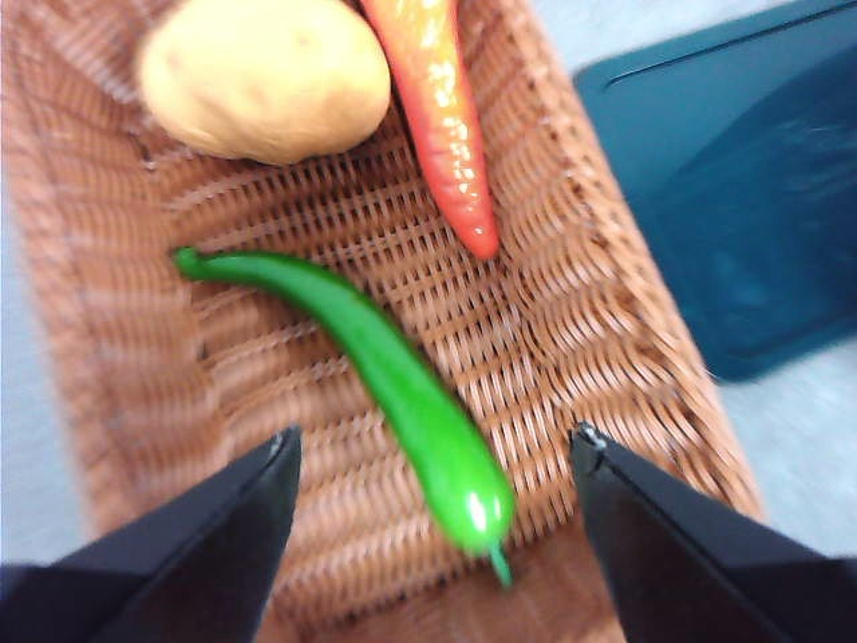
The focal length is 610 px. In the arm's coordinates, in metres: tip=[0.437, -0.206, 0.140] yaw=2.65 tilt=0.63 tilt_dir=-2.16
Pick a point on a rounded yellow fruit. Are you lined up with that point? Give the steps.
Rounded yellow fruit: pixel (261, 79)
Spot straight below the gripper: (422, 461)
Error right in the picture: about -0.058 m
Error up in the picture: about 0.131 m
Picture right, in the arm's axes = (cos(yaw), sin(yaw)) = (cos(2.65), sin(2.65)) = (-0.882, 0.472)
Picture up, in the arm's axes = (-sin(yaw), cos(yaw)) = (-0.472, -0.882)
Move = error right * picture right + error up * picture up = -0.058 * (-0.882, 0.472) + 0.131 * (-0.472, -0.882) = (-0.011, -0.143) m
Target = tip + move = (0.437, -0.206) + (-0.011, -0.143) = (0.426, -0.349) m
Length of the move = sqrt((-0.011)^2 + (-0.143)^2) = 0.143 m
Lined up (within 0.02 m)? 0.143 >= 0.02, so no
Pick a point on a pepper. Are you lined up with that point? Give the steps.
Pepper: pixel (402, 381)
Spot straight below the gripper: (422, 461)
Error right in the picture: about -0.008 m
Error up in the picture: about 0.028 m
Picture right, in the arm's axes = (cos(yaw), sin(yaw)) = (cos(2.65), sin(2.65)) = (-0.882, 0.472)
Picture up, in the arm's axes = (-sin(yaw), cos(yaw)) = (-0.472, -0.882)
Move = error right * picture right + error up * picture up = -0.008 * (-0.882, 0.472) + 0.028 * (-0.472, -0.882) = (-0.006, -0.028) m
Target = tip + move = (0.437, -0.206) + (-0.006, -0.028) = (0.431, -0.234) m
Length of the move = sqrt((-0.006)^2 + (-0.028)^2) = 0.029 m
Lined up (within 0.02 m)? 0.029 >= 0.02, so no
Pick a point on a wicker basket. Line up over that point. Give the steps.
Wicker basket: pixel (577, 335)
Spot straight below the gripper: (422, 461)
Error right in the picture: about 0.061 m
Error up in the picture: about 0.047 m
Picture right, in the arm's axes = (cos(yaw), sin(yaw)) = (cos(2.65), sin(2.65)) = (-0.882, 0.472)
Picture up, in the arm's axes = (-sin(yaw), cos(yaw)) = (-0.472, -0.882)
Move = error right * picture right + error up * picture up = 0.061 * (-0.882, 0.472) + 0.047 * (-0.472, -0.882) = (-0.076, -0.013) m
Target = tip + move = (0.437, -0.206) + (-0.076, -0.013) = (0.361, -0.219) m
Length of the move = sqrt((-0.076)^2 + (-0.013)^2) = 0.077 m
Lined up before moving (within 0.02 m)? 0.077 >= 0.02, so no
